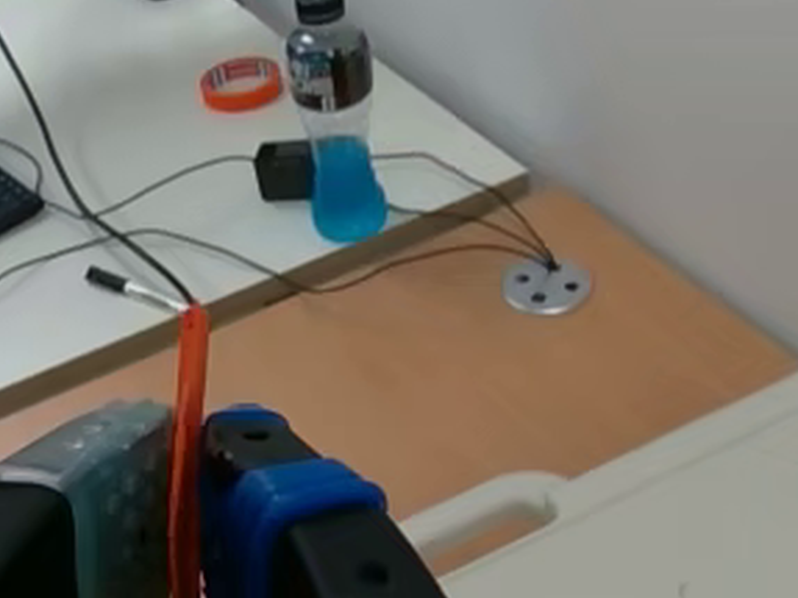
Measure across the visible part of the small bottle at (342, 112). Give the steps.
Actual span ≈ 6.0 cm
Edges: (303, 117), (372, 110)
Apparent span = √((372 − 303)² + (117 − 110)²) = 69 px
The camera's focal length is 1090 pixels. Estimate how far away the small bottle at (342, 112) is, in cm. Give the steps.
Depth = focal length × actual span / apparent span = 1090 × 6.0 / 69 = 94.8 cm
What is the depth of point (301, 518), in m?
0.101
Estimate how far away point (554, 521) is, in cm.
46.7
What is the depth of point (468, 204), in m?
1.019
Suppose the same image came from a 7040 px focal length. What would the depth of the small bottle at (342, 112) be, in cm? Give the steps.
Depth = focal length × actual span / apparent span = 7040 × 6.0 / 69 = 612.2 cm
